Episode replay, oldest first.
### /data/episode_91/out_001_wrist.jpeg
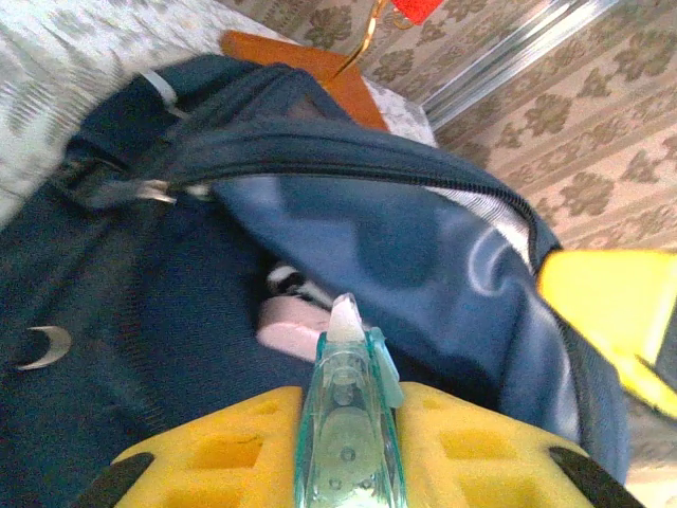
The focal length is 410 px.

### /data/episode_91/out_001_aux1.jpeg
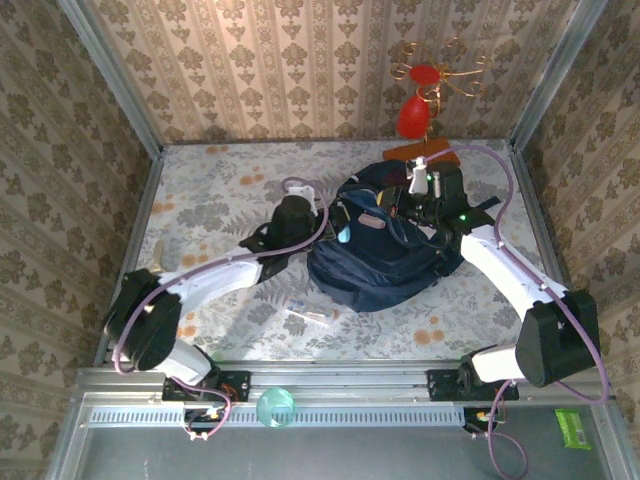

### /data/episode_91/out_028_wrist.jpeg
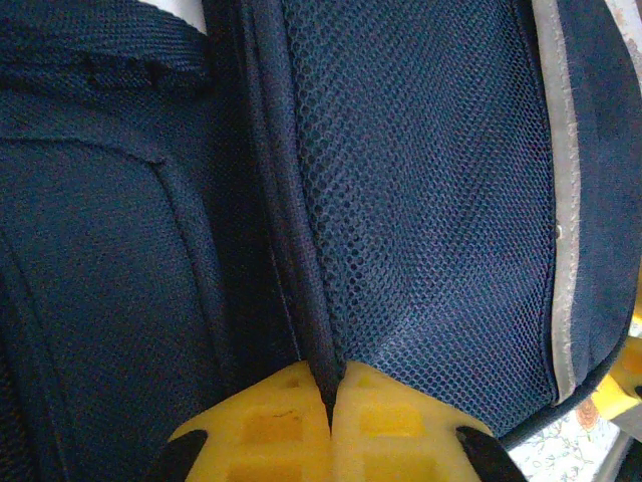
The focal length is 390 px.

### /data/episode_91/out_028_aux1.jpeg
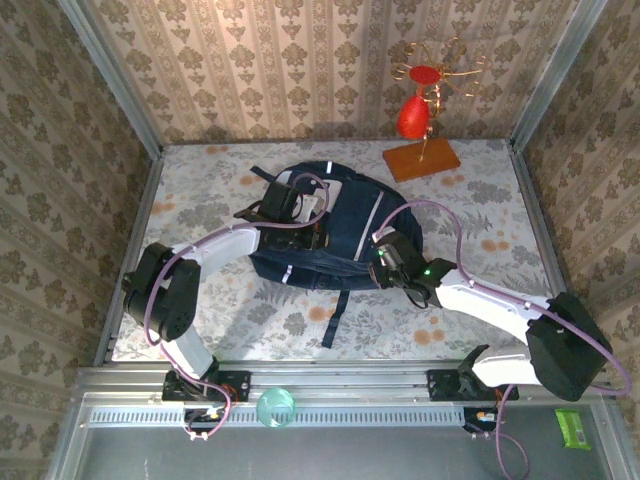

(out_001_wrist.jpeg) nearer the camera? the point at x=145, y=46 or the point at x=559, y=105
The point at x=145, y=46
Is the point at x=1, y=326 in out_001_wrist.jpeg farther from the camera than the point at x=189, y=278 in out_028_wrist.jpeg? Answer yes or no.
Yes
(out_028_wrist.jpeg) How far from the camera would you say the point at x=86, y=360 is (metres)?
0.09 m
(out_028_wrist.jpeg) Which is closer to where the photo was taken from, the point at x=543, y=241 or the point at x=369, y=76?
The point at x=369, y=76
